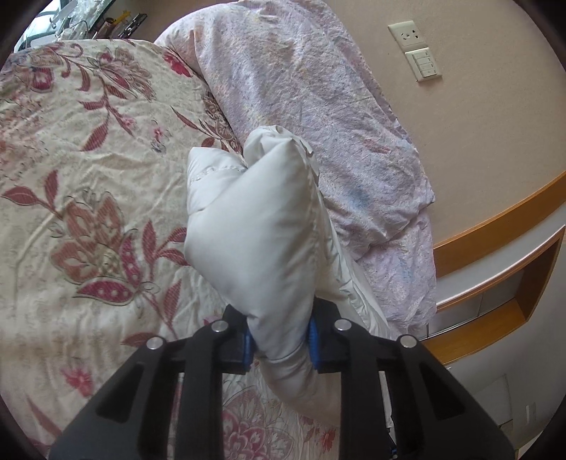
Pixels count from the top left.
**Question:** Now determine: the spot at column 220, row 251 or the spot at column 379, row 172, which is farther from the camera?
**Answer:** The spot at column 379, row 172

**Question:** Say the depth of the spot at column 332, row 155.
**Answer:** Around 366 millimeters

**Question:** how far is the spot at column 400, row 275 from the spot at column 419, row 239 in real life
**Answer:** Around 114 millimeters

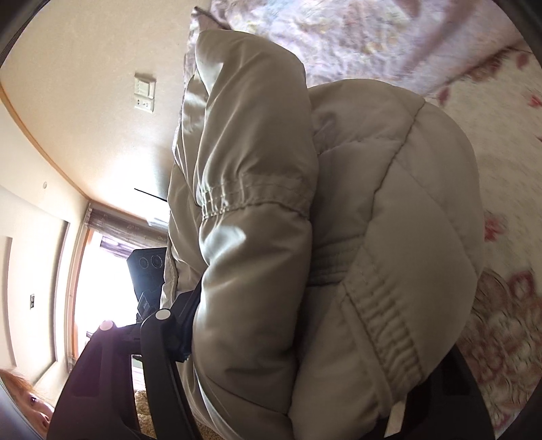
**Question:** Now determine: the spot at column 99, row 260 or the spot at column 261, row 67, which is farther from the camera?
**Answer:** The spot at column 99, row 260

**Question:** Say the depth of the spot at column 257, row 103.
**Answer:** Around 69 millimeters

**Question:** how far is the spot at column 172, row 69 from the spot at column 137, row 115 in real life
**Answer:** Around 317 millimeters

